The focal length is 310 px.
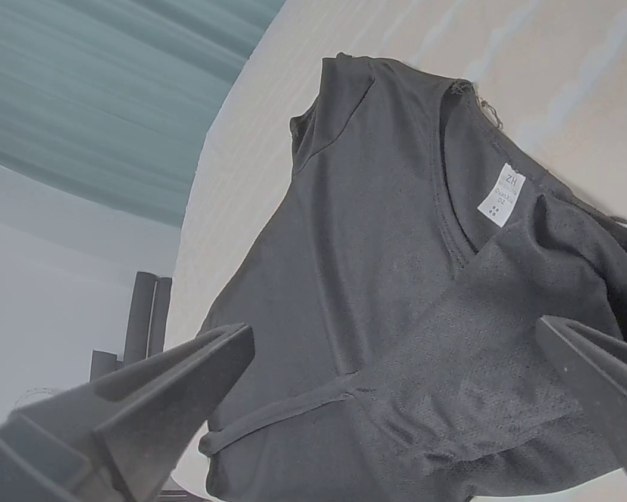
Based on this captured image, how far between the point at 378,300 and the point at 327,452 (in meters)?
0.131

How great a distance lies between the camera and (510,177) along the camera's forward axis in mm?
143

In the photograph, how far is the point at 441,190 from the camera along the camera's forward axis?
0.597ft

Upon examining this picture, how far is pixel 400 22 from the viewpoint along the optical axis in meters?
0.262

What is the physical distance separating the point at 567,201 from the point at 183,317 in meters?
0.893

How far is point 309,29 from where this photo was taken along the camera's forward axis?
55.0cm

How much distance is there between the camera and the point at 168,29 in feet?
4.202

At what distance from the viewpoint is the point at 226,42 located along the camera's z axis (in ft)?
4.476

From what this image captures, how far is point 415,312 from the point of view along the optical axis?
7.42 inches

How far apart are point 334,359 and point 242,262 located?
0.272 m

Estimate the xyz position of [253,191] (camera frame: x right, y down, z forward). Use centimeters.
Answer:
(-10.7, -9.9, 53.7)

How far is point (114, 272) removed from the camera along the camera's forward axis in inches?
89.07

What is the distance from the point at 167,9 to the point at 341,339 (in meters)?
1.719

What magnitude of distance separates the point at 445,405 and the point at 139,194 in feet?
8.611

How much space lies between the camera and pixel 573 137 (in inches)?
4.49

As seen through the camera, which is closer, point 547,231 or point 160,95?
point 547,231

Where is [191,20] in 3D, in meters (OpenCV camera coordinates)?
(-0.676, -1.082, 1.252)

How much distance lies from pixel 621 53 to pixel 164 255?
2821 millimetres

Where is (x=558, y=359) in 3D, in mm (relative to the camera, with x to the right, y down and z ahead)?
(67, 36, 72)

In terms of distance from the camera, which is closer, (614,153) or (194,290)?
(614,153)

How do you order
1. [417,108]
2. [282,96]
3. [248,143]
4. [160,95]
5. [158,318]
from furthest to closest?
1. [158,318]
2. [160,95]
3. [248,143]
4. [282,96]
5. [417,108]

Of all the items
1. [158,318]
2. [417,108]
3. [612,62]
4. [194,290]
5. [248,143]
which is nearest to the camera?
[612,62]

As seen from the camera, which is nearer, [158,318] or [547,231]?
[547,231]
